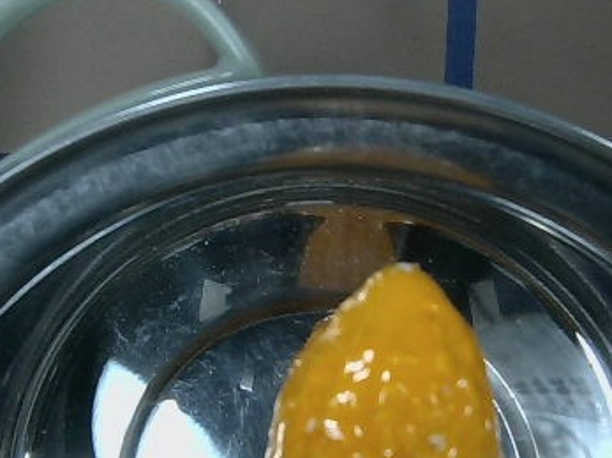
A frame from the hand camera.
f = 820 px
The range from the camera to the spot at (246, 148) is 0.171 m.
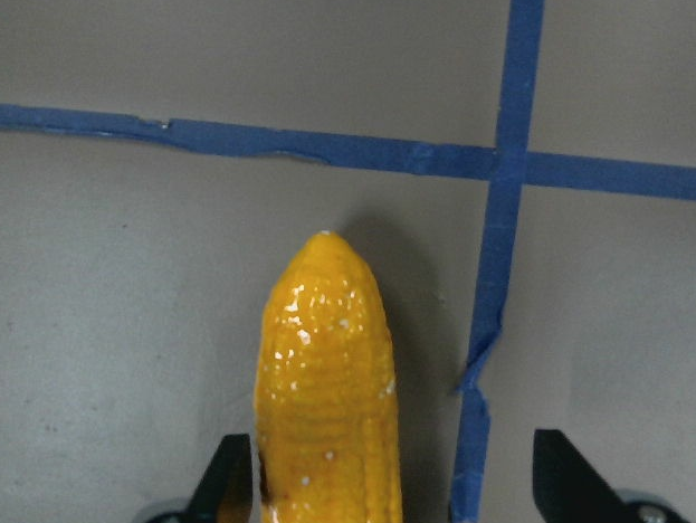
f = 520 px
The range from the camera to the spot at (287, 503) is 0.131 m.
